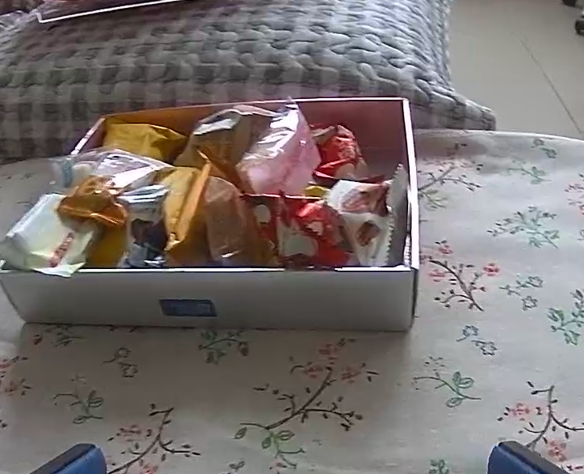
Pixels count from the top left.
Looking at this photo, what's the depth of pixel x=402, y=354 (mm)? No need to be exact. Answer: 309
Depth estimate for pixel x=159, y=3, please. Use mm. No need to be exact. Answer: 591
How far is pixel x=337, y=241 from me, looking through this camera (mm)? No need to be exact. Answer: 290
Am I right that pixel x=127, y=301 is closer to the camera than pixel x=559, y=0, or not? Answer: Yep.
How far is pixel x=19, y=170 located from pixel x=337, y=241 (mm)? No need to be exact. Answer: 355
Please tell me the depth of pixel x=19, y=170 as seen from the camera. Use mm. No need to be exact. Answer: 505
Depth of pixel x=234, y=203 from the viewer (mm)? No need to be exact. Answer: 327
